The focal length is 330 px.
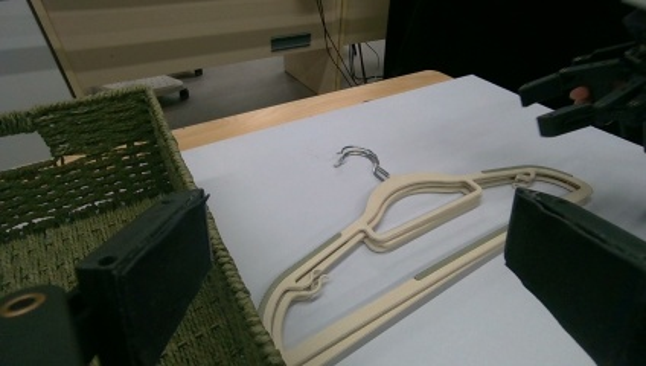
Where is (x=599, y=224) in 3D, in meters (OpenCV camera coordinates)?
(0.060, 0.009, 0.071)

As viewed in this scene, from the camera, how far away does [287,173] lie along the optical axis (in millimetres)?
405

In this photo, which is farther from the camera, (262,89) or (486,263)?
(262,89)

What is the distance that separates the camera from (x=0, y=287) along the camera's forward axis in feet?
0.870

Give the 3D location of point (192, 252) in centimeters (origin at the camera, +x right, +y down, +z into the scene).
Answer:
(-3.3, 1.7, 8.2)

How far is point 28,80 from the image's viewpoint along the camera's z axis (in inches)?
42.66

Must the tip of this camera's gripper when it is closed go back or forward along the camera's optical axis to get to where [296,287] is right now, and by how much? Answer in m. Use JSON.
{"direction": "forward", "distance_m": 0.168}

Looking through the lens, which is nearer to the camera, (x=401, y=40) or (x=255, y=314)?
(x=255, y=314)

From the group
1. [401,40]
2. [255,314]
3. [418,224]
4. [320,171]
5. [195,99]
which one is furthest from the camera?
[195,99]

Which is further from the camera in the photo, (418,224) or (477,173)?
(477,173)

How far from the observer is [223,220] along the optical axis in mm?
339

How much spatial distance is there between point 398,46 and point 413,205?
1359 mm

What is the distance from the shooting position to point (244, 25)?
1399mm

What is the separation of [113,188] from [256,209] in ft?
0.474

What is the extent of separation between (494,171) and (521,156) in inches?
2.75

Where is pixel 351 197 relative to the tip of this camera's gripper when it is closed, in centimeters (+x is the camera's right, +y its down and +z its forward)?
(2.2, 0.9, 26.3)

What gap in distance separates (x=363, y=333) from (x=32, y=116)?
12.38 inches

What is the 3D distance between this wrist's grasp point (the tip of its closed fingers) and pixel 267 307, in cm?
18.6

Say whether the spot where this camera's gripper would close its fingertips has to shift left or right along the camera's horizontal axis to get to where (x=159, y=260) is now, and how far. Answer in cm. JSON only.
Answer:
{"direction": "left", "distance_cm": 4.4}

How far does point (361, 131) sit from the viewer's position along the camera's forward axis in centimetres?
49.0

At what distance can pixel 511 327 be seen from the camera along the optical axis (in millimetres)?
264

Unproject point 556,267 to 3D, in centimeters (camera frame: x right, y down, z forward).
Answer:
(5.5, 2.0, 7.7)

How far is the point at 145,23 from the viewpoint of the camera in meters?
1.208

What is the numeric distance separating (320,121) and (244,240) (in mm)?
251

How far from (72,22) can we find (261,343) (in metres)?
1.397

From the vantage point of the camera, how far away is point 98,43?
116.3 centimetres

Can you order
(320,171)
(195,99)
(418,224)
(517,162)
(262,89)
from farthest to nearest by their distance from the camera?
(262,89) > (195,99) > (517,162) > (320,171) > (418,224)
